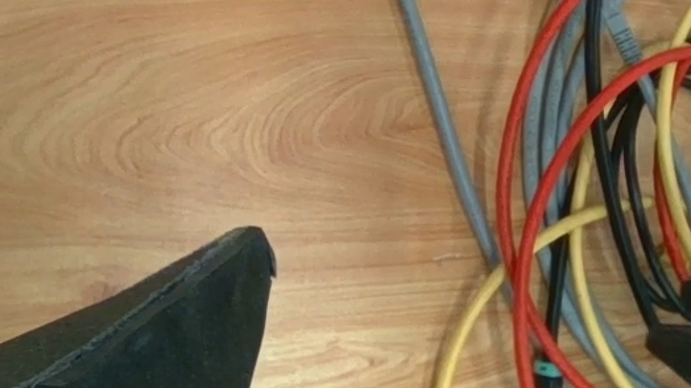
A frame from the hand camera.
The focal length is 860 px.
Question: Range to the point at (429,297)? (Unit: mm) No need to be exact. Format: JSON
Answer: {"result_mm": 351}

Question: Not the pixel distance, the real one: how far is the point at (360,193) from the point at (658,364)? (Unit: mm) No need to be exact. Format: JSON
Answer: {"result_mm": 184}

Question: Is the point at (360,371) set back farther from the camera than the point at (658,364)? Format: JSON
Answer: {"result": false}

Question: Depth estimate for the point at (582,318), please. (Unit: mm) No need to be exact. Format: JSON
Answer: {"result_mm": 374}

Question: Taking depth into account, what's the distance between the point at (582,318) and the point at (360,371)? (Unit: mm) No need to be exact. Format: JSON
Answer: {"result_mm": 105}

Question: How far does the point at (360,193) lie from the point of view of this shot? (Unit: mm) No need to be exact. Format: JSON
Answer: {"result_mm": 338}

Question: Compute the depth of the point at (636,246) in camera coordinates. (Unit: mm) No need to be exact. Format: JSON
Answer: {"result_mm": 393}

